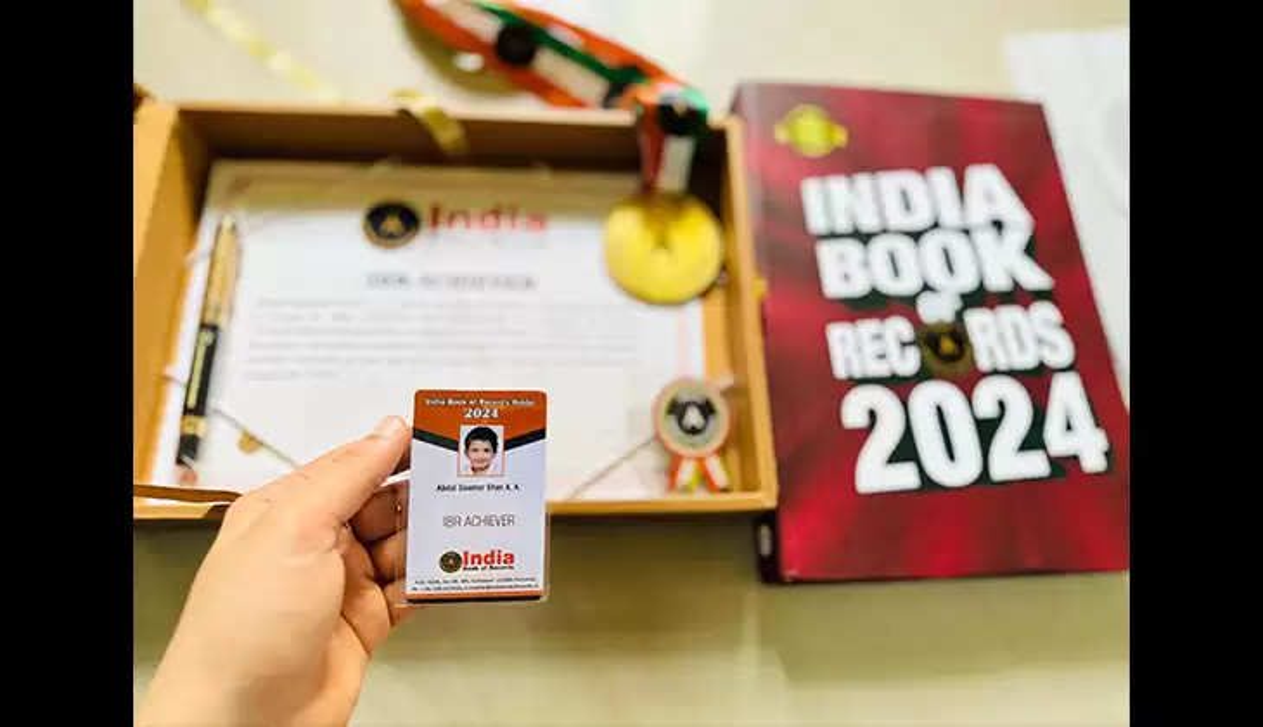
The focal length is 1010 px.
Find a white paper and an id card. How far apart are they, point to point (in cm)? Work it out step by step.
White paper: at (435, 322), depth ≈ 55.6 cm
Id card: at (476, 497), depth ≈ 39.4 cm
Offset across the image ≈ 8.8 cm
Depth offset = 55.6 − 39.4 = 16.2 cm
Distance = √(offset across the image² + depth offset²) = √(8.8² + 16.2²) = 18.4 cm
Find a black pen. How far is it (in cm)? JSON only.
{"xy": [208, 340], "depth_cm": 53.5}
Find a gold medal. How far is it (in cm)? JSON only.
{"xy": [663, 246], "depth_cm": 58.7}
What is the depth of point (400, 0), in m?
0.667
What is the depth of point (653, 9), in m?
0.698
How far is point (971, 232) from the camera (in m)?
0.595
